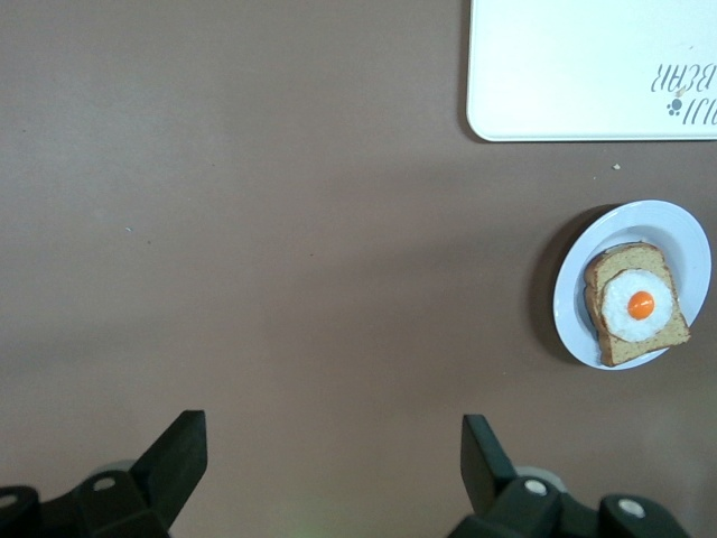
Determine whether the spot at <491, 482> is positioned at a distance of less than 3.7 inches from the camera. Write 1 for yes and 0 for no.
0

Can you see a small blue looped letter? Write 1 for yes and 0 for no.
0

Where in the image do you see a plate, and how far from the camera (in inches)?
<686, 238>, 20.9 inches

